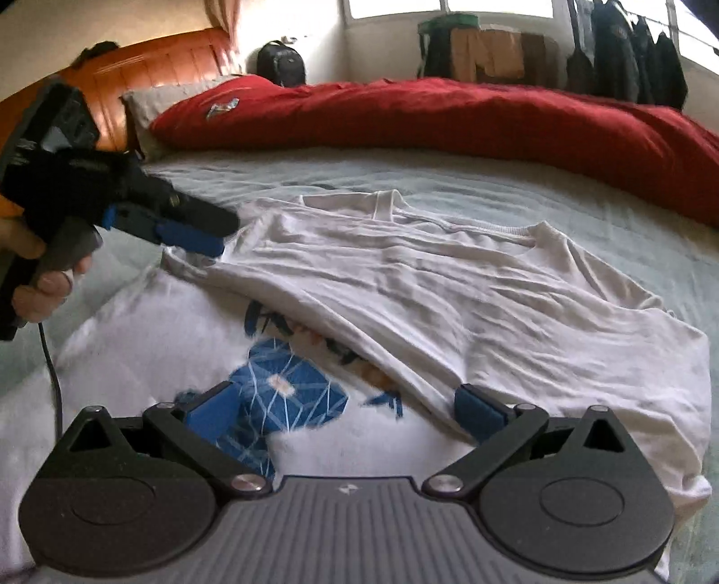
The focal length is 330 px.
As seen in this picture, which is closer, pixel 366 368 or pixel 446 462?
pixel 446 462

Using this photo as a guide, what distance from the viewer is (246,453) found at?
0.466ft

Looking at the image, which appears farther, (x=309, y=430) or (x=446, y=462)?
(x=309, y=430)

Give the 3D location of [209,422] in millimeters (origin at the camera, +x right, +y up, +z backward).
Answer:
(-49, -40, -106)

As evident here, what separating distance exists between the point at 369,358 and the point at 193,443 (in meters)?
0.116

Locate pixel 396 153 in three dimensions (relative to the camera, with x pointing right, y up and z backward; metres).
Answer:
(0.079, 0.259, -0.508)

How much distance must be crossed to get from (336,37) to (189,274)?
253.6cm

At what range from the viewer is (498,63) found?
43.22 inches

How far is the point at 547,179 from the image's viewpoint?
1.233ft

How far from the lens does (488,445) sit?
6.9 cm

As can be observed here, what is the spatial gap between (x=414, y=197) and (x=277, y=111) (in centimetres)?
49.9

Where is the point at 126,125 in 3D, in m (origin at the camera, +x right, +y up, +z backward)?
(-0.929, 0.771, -1.006)

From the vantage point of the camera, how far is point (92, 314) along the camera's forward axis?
261 mm

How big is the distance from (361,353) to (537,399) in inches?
3.73

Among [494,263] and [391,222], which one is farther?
[391,222]

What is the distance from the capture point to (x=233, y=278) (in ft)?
0.803

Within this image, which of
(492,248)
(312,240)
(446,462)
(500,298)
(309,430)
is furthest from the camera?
(312,240)

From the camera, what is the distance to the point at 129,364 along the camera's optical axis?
19.6 cm

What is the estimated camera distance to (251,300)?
9.12 inches

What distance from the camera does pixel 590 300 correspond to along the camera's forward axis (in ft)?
0.610

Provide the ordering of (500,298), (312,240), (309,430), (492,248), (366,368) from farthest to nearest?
(312,240) → (492,248) → (500,298) → (366,368) → (309,430)

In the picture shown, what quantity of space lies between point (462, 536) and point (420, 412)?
112 mm

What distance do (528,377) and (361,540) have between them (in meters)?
0.137
